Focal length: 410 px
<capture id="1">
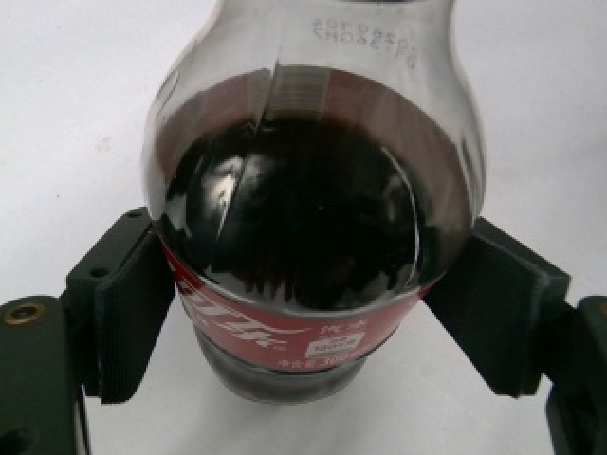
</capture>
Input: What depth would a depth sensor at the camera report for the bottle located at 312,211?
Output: 6.7 cm
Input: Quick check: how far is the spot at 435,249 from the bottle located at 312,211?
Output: 2.5 cm
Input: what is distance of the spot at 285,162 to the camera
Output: 6.6 cm
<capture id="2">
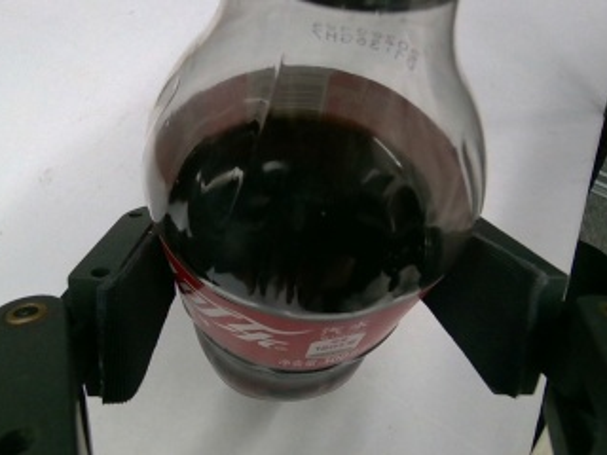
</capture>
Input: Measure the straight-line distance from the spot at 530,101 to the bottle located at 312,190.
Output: 27.2 cm
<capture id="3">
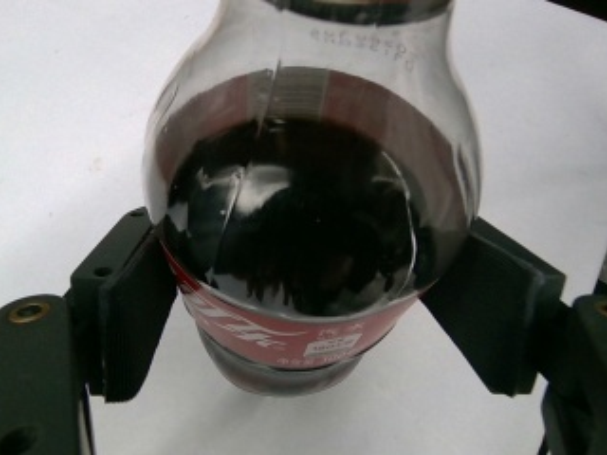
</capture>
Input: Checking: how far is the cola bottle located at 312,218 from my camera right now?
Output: 6.1 cm
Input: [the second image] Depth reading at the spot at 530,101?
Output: 28.3 cm
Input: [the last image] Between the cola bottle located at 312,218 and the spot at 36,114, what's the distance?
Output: 27.6 cm
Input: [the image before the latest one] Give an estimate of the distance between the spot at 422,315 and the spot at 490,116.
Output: 14.5 cm
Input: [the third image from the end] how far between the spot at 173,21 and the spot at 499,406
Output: 30.3 cm
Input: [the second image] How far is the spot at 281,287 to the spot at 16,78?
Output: 29.4 cm
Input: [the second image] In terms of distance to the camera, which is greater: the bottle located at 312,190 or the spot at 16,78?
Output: the spot at 16,78
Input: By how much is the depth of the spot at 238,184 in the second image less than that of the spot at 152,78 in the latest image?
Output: 21.8 cm
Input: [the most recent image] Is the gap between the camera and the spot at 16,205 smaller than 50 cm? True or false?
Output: true
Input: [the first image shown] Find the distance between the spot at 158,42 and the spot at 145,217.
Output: 22.7 cm
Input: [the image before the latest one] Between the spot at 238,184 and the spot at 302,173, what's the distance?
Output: 1.1 cm
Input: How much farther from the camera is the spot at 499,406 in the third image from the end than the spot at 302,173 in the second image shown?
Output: 11.6 cm
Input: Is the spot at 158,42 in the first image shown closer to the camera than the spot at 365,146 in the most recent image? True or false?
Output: false
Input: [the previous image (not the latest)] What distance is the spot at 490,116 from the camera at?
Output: 27.3 cm
